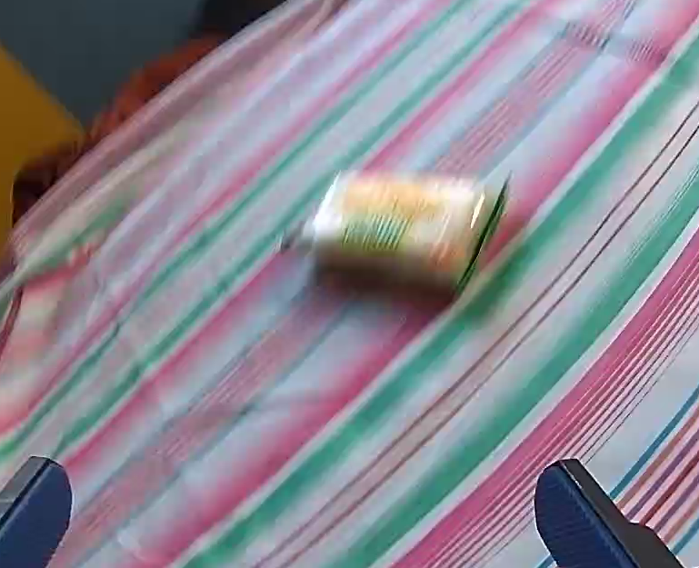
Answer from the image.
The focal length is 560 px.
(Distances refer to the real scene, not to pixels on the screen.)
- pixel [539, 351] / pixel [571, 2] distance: 24.0 cm.
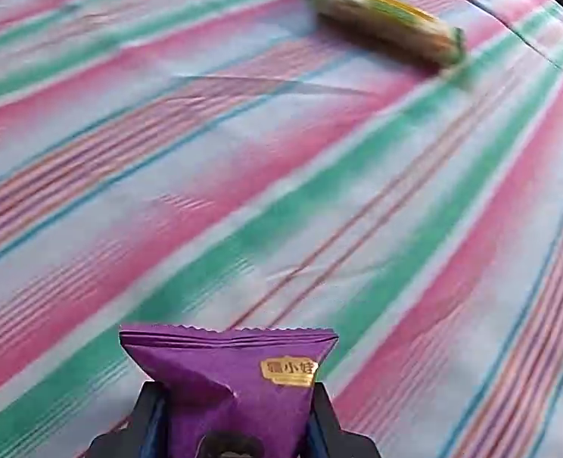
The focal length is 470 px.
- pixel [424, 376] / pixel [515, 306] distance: 5.8 cm.
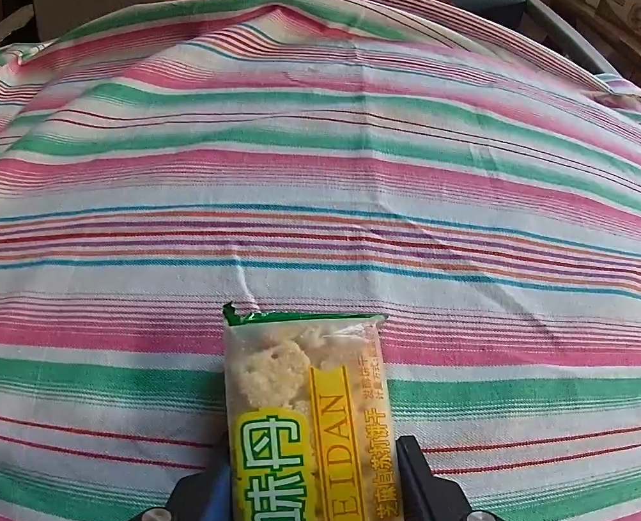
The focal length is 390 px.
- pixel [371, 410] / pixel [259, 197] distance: 10.7 cm.
